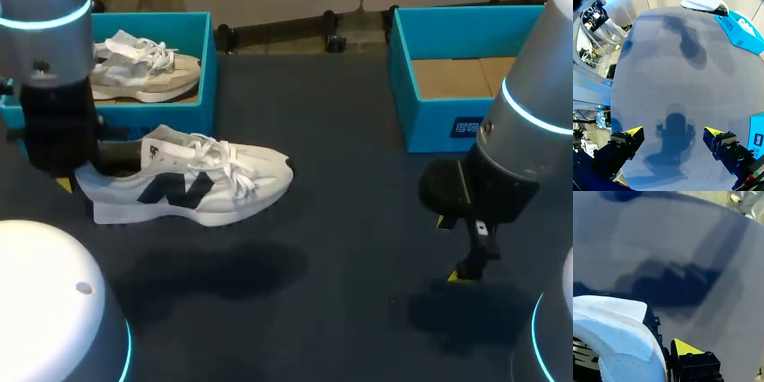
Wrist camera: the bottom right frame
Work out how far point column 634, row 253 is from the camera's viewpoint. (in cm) 34.6
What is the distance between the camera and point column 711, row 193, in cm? 128.4
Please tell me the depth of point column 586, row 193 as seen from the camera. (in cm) 32.4
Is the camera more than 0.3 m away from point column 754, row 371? Yes
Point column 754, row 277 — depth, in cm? 41.8
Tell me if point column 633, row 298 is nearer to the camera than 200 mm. No
